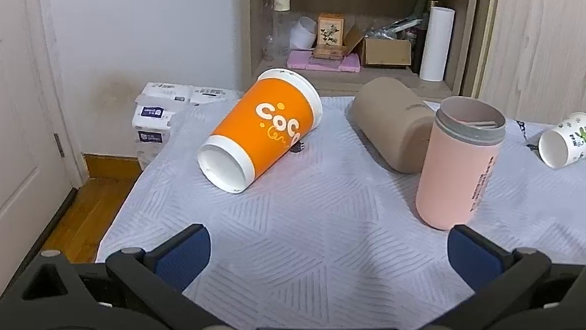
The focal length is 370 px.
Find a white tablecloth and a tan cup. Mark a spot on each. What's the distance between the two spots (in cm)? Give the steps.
White tablecloth: pixel (331, 232), depth ≈ 32.2 cm
Tan cup: pixel (393, 124), depth ≈ 37.8 cm
Gap in the image plane ≈ 11.7 cm
Depth gap = 37.8 - 32.2 = 5.6 cm
Straight-line distance = √(gap in the image plane² + depth gap²) = √(11.7² + 5.6²) = 13.0 cm
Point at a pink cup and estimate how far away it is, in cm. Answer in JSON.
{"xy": [461, 163], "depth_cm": 28.3}
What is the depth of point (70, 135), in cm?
126.4
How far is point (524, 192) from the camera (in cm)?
38.1
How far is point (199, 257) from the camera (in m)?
0.12
